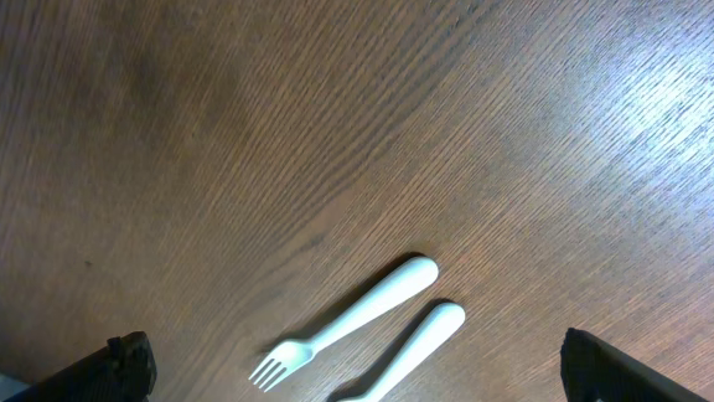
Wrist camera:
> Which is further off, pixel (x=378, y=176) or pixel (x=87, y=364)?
pixel (x=378, y=176)
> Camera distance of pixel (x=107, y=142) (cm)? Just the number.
22.5
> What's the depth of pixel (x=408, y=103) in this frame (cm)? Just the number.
20.8
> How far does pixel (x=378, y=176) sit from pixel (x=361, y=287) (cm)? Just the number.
7.8
